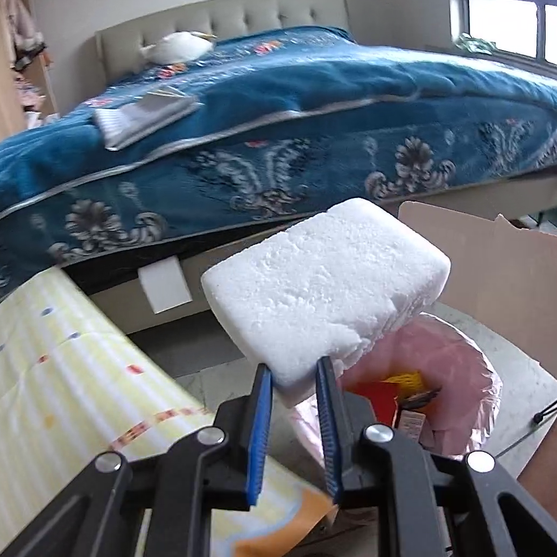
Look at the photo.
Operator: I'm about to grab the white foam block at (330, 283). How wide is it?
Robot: 59 mm
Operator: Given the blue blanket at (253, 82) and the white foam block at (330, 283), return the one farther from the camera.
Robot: the blue blanket
